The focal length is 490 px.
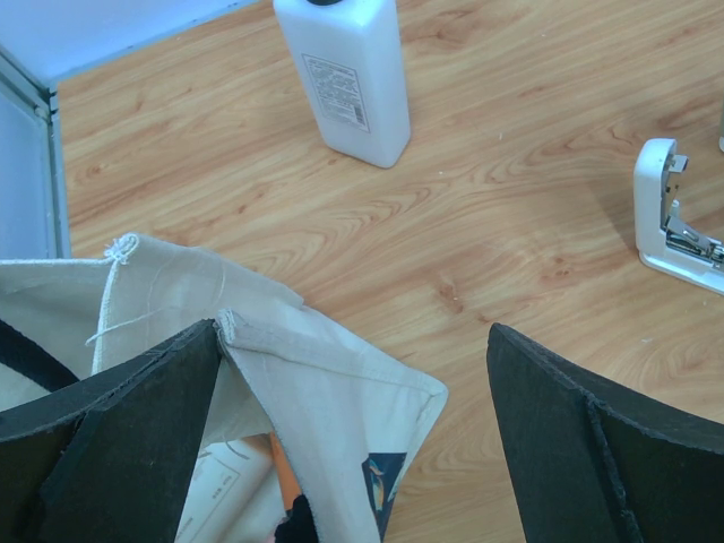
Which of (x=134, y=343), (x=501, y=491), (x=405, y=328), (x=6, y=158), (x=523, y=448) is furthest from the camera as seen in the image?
(x=6, y=158)

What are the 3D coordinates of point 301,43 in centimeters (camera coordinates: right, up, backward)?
(-4.2, 16.0, -34.3)

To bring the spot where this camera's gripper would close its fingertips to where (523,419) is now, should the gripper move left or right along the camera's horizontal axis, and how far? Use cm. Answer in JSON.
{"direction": "right", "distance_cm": 4.2}

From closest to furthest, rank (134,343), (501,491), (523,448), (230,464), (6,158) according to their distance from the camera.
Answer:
1. (523,448)
2. (134,343)
3. (230,464)
4. (501,491)
5. (6,158)

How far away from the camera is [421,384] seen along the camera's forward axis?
36.0 centimetres

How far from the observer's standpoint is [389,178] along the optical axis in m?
0.447

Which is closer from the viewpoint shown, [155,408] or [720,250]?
[155,408]

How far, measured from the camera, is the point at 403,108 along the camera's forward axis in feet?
1.331

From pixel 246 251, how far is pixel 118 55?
33.8 cm

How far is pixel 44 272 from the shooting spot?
0.497 feet

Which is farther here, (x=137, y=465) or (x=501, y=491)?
(x=501, y=491)

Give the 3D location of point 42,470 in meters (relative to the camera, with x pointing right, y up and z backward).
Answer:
(-0.042, -0.026, -0.064)

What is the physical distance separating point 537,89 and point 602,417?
0.439 meters

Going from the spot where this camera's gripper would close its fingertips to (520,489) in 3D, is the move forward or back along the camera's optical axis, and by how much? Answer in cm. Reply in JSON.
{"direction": "back", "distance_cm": 3.0}

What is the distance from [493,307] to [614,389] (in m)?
0.294

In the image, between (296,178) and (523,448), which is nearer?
(523,448)

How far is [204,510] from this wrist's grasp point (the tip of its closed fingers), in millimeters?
226

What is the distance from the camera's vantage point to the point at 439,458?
351mm

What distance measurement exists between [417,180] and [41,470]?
404mm

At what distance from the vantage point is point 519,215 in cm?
41.2

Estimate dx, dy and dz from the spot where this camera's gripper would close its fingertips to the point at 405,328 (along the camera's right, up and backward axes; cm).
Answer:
(3.8, -2.7, -24.2)

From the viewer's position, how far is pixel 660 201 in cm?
30.6

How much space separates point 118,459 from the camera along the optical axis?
0.275 feet

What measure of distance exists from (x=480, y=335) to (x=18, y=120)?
57.6 cm

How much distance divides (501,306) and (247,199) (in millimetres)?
251

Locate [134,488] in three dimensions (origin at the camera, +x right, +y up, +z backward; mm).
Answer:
(-43, -41, -90)

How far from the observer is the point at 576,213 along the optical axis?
404mm
